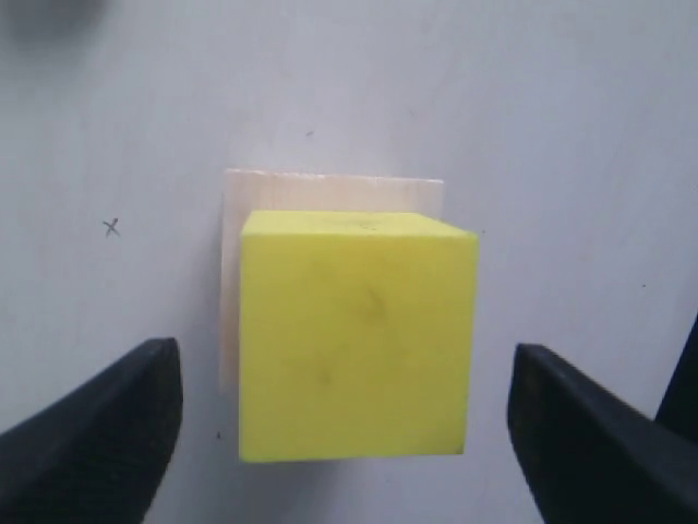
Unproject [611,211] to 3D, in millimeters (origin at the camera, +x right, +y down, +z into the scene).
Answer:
(144, -14, 294)

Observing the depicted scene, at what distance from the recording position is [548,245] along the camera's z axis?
29.1 cm

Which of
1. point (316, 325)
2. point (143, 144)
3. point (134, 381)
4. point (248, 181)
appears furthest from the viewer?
point (143, 144)

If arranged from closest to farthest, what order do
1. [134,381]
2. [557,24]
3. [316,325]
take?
1. [134,381]
2. [316,325]
3. [557,24]

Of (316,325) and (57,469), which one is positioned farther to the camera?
(316,325)

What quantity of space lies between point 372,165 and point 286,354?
0.16 meters

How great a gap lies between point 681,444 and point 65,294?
0.26m

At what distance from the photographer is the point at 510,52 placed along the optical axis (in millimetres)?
275

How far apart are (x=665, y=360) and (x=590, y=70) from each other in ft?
0.55

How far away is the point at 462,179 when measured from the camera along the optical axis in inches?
11.04

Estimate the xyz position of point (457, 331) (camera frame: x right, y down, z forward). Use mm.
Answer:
(29, 24, 139)

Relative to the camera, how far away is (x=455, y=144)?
10.93 inches

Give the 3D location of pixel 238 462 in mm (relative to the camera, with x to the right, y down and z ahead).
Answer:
(-57, 118, 283)

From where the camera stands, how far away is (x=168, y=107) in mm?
255

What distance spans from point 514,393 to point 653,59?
0.25 meters

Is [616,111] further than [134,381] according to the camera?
Yes

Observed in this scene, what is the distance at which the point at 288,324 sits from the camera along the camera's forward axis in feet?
0.44

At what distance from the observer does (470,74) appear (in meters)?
0.27

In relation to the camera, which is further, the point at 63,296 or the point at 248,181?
the point at 63,296

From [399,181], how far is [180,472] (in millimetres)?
196

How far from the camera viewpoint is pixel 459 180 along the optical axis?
280 millimetres

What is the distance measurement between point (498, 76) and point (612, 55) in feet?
0.20

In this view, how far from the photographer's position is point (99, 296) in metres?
0.26
